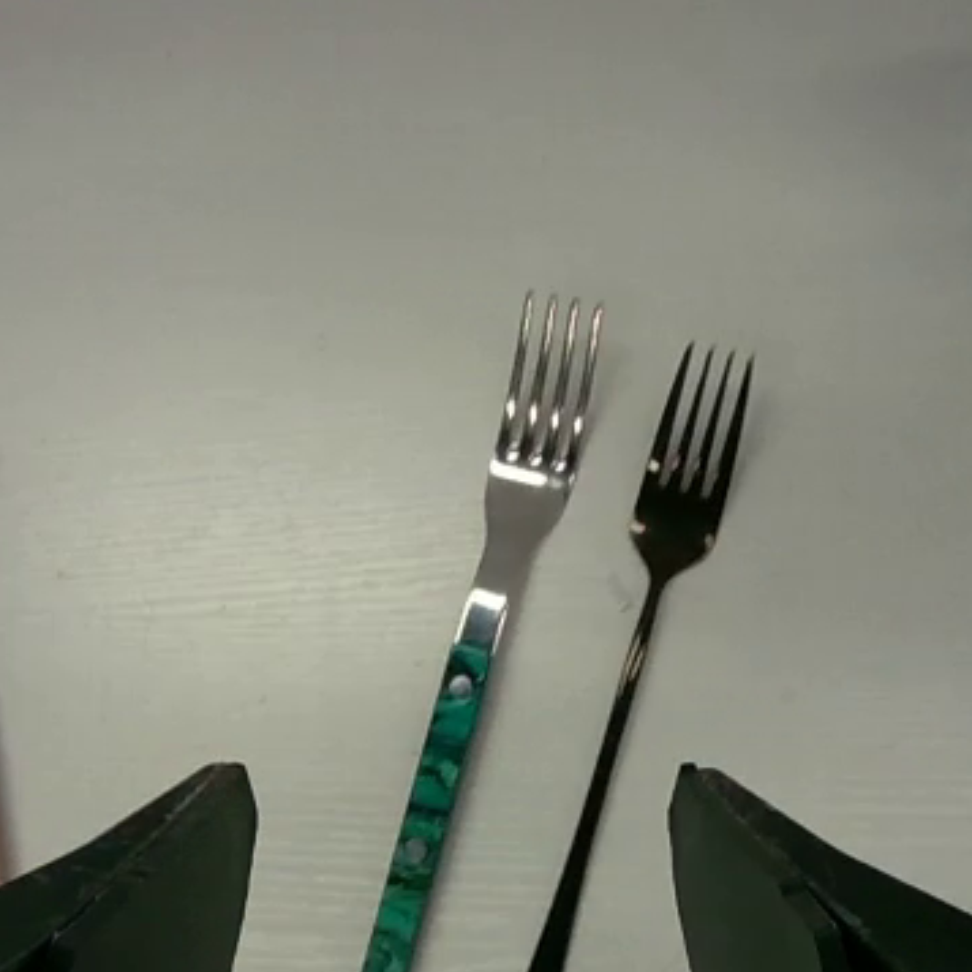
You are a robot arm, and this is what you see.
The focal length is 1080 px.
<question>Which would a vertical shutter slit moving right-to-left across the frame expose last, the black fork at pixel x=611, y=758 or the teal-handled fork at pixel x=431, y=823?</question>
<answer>the teal-handled fork</answer>
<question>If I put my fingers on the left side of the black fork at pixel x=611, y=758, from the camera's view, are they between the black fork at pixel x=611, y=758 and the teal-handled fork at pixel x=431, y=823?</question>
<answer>yes</answer>
